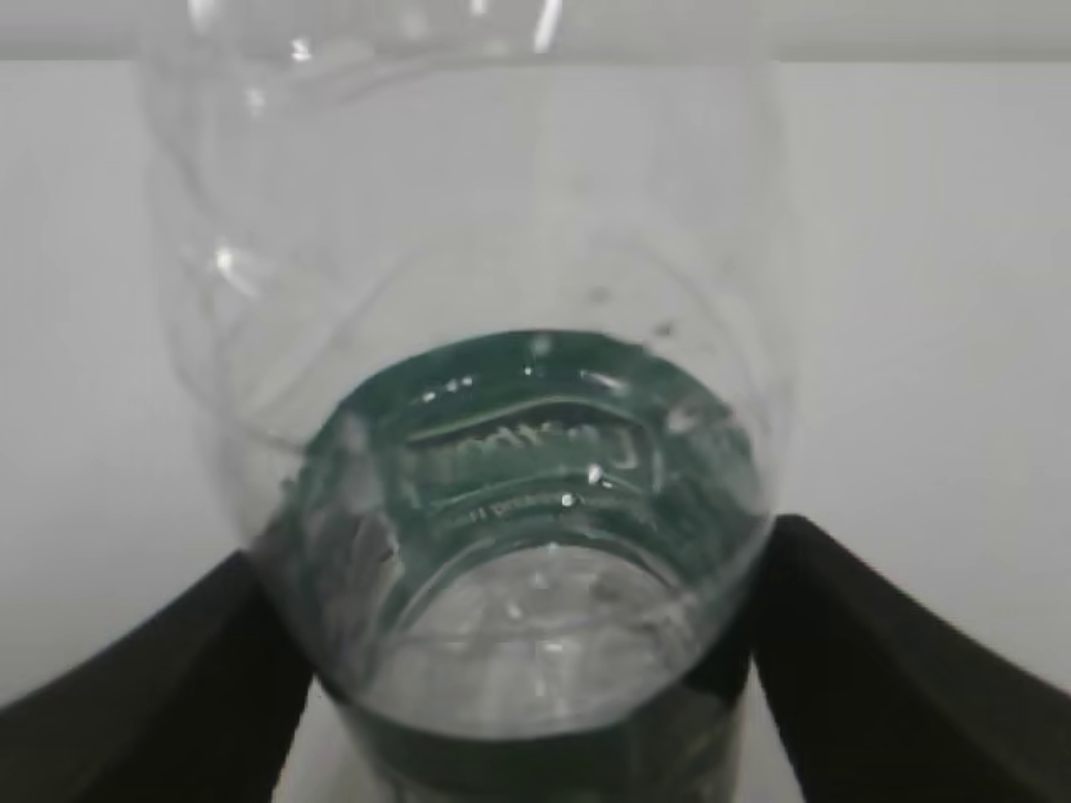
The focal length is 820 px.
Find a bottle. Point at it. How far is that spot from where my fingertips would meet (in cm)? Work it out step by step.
Where the fingertips would meet: at (531, 544), depth ≈ 12.1 cm
Bottle: at (477, 271), depth ≈ 28.7 cm
Ahead = object depth − fingertip depth = 28.7 − 12.1 = 16.6 cm
Right of the fingertips ≈ -2.0 cm
Down from the fingertips ≈ -6.0 cm
Total distance = √(ahead² + right² + down²) = √(16.6² + (-2.0)² + (-6.0)²) = 17.8 cm
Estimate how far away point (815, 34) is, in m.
0.41
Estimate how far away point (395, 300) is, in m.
0.28
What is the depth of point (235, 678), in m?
0.09
